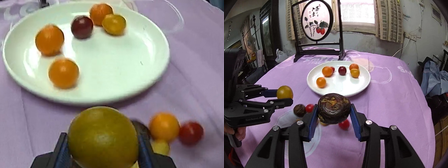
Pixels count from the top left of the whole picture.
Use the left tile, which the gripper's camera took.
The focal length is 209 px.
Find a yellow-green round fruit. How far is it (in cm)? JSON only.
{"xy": [103, 140], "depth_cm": 9.9}
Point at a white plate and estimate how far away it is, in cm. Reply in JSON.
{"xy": [136, 73], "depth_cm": 29.8}
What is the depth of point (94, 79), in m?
0.29
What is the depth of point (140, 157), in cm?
10.5
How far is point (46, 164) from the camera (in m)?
0.09
